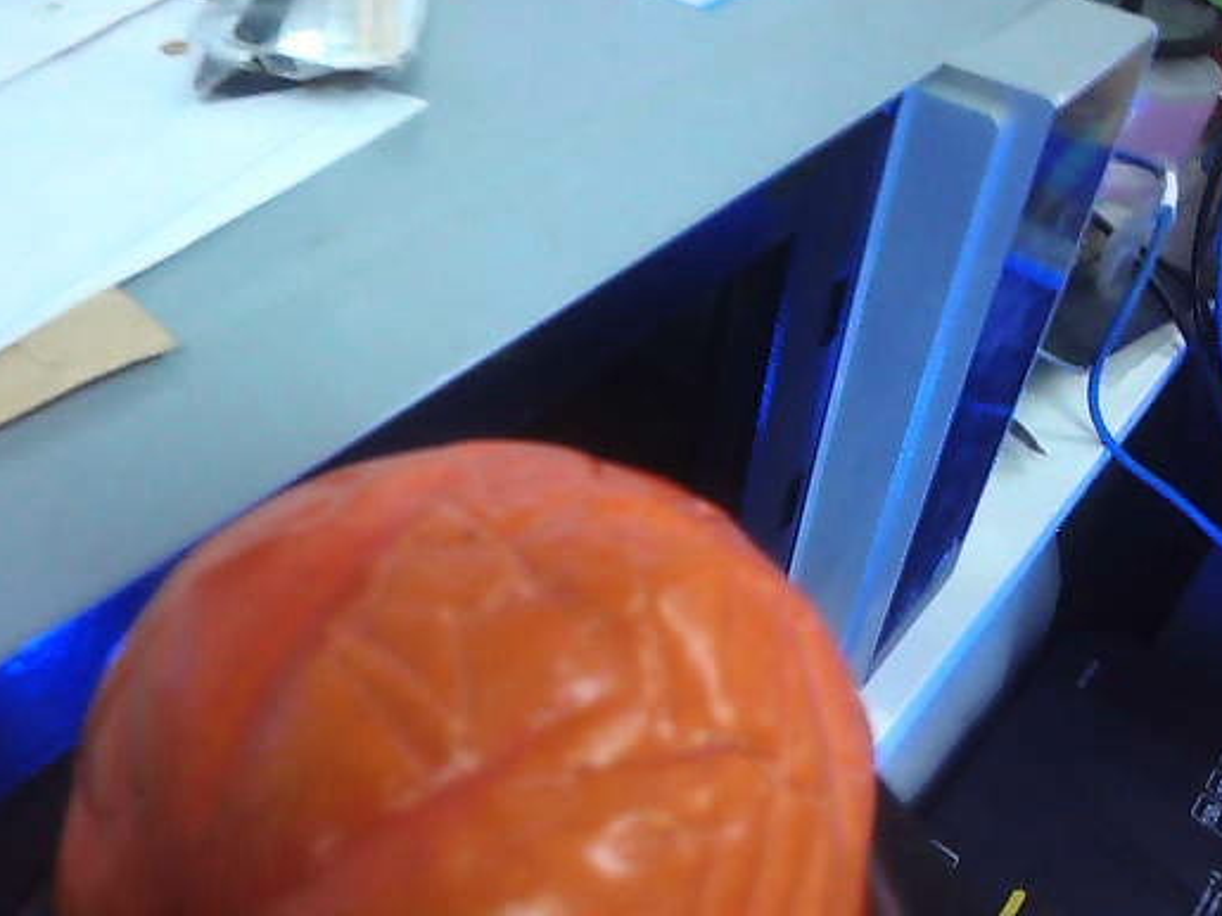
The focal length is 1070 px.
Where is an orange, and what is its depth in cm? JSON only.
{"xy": [480, 701], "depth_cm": 7.1}
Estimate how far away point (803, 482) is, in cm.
35.6
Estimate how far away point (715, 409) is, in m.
0.315
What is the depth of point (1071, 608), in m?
0.809
